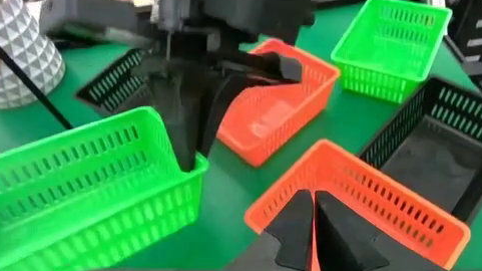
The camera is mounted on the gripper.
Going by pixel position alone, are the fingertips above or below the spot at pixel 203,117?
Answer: Below.
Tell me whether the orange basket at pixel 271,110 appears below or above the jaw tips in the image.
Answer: Above.
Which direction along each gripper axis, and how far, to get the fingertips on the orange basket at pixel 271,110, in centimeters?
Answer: Left by 2.5 cm; down by 3.9 cm; forward by 32.1 cm.
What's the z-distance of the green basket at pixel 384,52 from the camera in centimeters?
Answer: 47.9 cm.
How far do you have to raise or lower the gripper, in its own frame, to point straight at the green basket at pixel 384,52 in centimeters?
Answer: Up by 3.1 cm.
